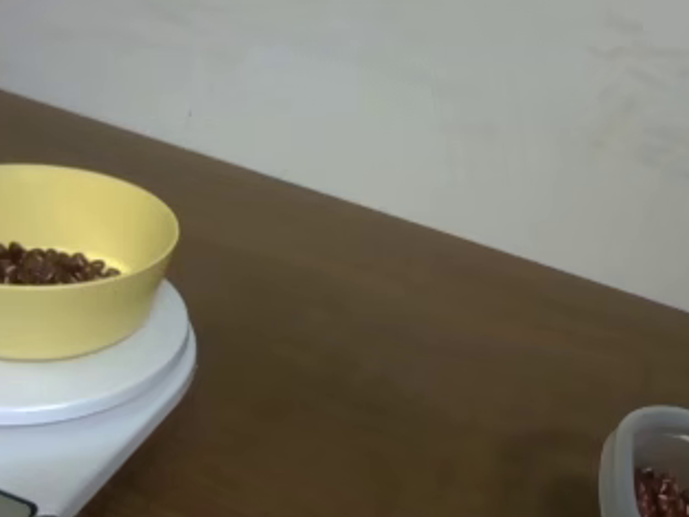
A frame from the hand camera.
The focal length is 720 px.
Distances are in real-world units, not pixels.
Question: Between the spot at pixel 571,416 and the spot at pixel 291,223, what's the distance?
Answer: approx. 27.6 centimeters

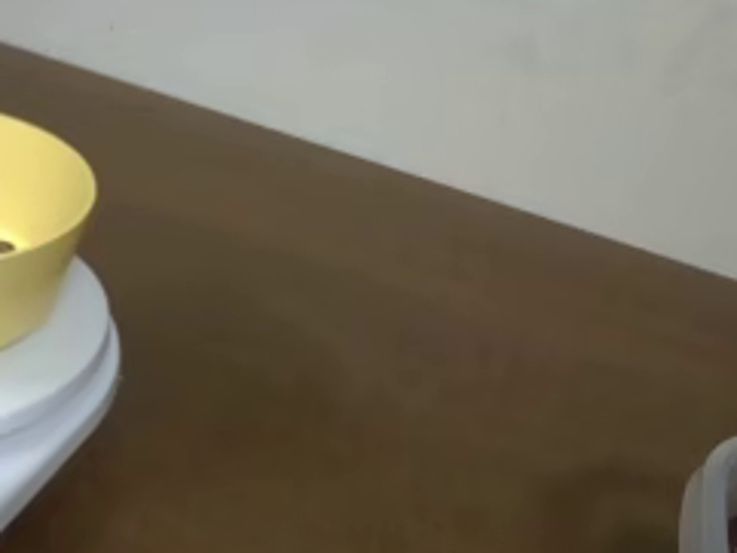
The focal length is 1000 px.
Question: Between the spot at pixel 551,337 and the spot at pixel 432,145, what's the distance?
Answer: approx. 18.0 centimeters

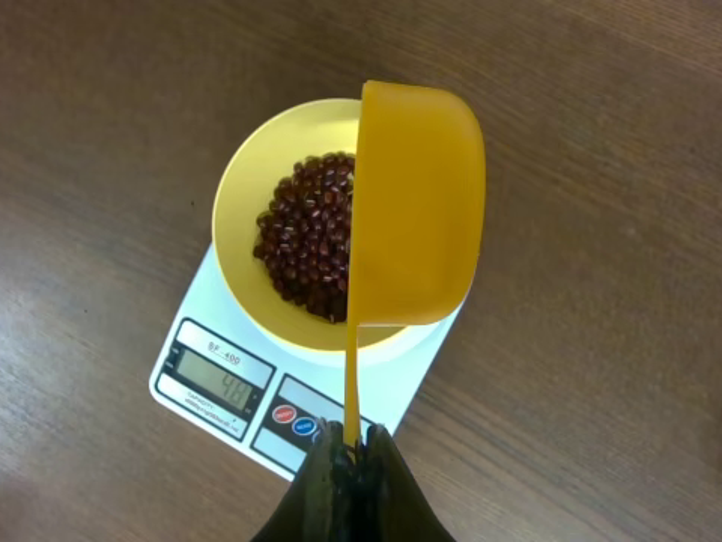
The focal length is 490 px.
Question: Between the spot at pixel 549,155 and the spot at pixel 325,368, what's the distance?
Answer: approx. 18.8 centimeters

